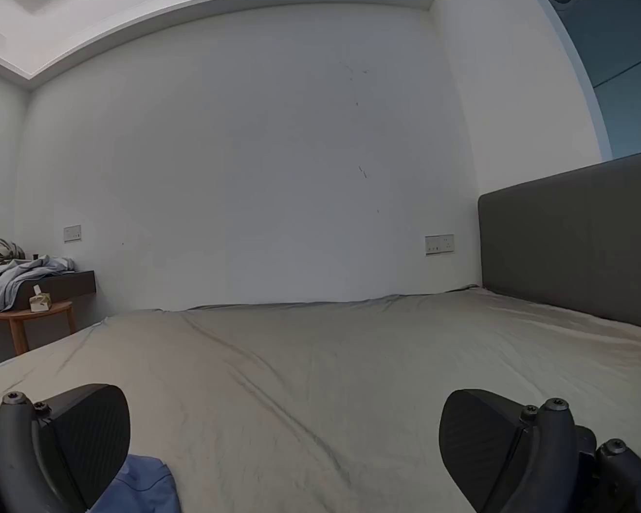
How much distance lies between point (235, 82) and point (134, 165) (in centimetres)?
75.7

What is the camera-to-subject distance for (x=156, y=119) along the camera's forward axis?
1286 mm

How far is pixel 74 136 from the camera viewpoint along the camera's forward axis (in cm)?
123.8

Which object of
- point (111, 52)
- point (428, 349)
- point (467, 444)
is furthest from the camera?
point (111, 52)

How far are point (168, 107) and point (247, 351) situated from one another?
1.419 metres

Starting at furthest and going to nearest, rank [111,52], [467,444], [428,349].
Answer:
[111,52], [428,349], [467,444]

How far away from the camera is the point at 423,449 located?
0.341 meters

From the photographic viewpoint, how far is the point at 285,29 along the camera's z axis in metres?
1.306

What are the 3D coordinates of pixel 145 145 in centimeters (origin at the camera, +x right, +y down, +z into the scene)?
(-98.7, -64.2, 128.9)

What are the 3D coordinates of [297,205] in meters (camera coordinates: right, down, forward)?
(-0.114, -0.256, 1.360)

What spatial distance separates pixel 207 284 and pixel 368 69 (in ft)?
4.928

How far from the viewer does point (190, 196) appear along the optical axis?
1.323 meters

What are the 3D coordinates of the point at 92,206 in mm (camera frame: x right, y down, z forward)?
(-1379, -308, 1279)

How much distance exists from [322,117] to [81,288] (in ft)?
5.447

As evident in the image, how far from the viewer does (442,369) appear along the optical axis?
1.938 feet

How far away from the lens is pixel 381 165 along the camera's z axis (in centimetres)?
137.3

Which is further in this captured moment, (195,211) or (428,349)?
(195,211)

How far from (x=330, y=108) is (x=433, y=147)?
59.9 centimetres

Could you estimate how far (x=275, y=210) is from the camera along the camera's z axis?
1355mm

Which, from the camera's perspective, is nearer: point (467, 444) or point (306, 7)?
point (467, 444)

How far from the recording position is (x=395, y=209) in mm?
1387

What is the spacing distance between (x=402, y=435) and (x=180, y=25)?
2.296 meters
